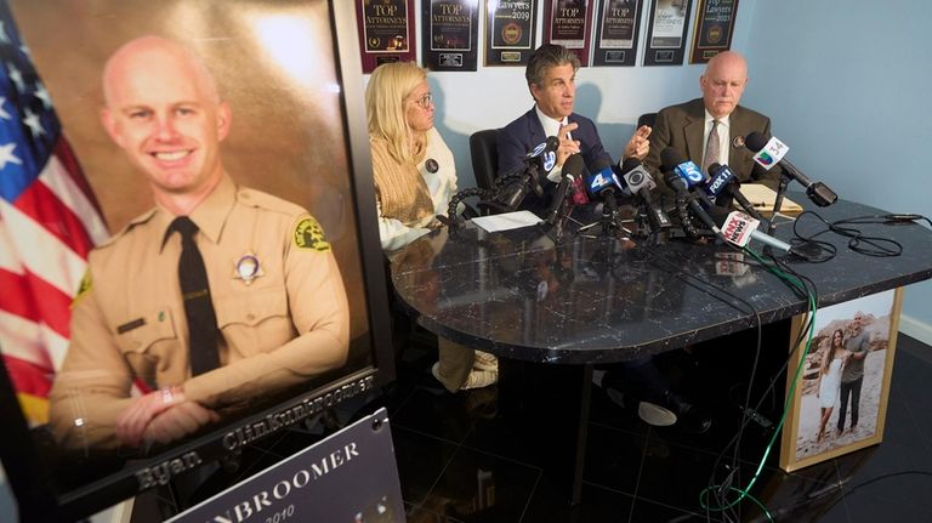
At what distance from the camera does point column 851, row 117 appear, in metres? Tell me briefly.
Measured from the camera, point column 851, row 117 is 3.239 metres away.
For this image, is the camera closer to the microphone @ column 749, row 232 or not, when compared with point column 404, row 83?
Yes.
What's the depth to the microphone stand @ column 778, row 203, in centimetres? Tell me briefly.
The depth of the microphone stand @ column 778, row 203 is 216.8 centimetres.
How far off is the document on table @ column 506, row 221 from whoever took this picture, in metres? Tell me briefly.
In camera coordinates, the document on table @ column 506, row 221 has a depth of 2.312 metres.
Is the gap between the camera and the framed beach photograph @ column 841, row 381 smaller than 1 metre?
No.
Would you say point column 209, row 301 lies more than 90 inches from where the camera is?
No.
